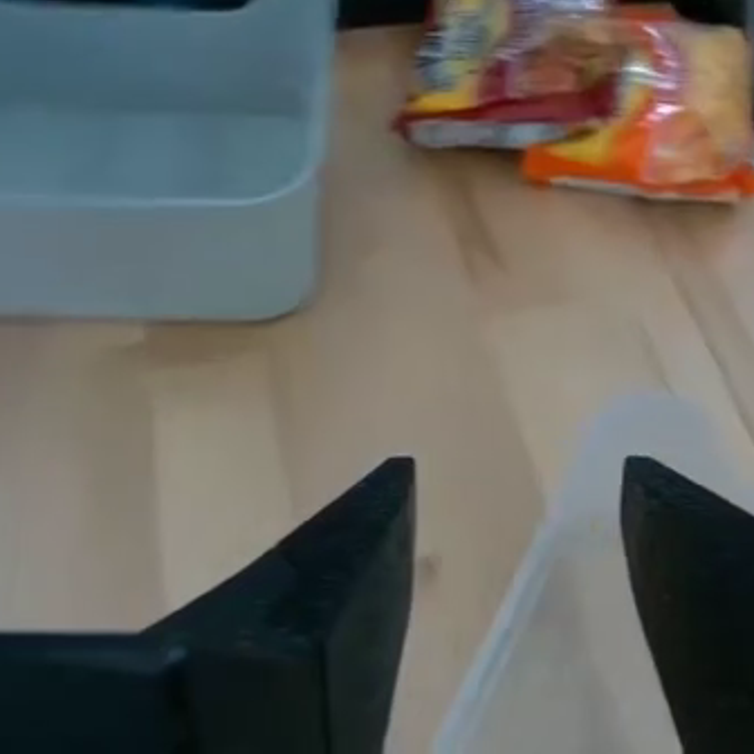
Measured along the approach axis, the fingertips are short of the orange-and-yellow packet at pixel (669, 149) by 0.26 meters.
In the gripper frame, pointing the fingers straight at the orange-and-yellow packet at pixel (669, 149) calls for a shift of 0.09 meters to the right and 0.03 meters up.
